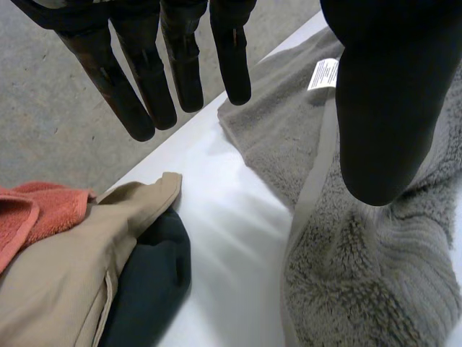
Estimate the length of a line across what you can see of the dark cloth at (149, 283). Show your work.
True span ~ 5.1 cm
Endpoints: (122, 271), (183, 300)
Span in pixels = sqrt((183 - 122)**2 + (300 - 271)**2) = 68 px
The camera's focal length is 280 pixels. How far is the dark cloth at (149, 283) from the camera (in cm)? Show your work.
Depth = focal length * true span / span in pixels = 280 * 5.1 / 68 = 21.0 cm
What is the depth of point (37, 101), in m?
0.513
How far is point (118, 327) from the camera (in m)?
0.182
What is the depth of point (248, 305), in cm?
18.7
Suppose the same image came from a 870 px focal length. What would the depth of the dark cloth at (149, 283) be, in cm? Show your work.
Depth = focal length * true span / span in pixels = 870 * 5.1 / 68 = 65.2 cm
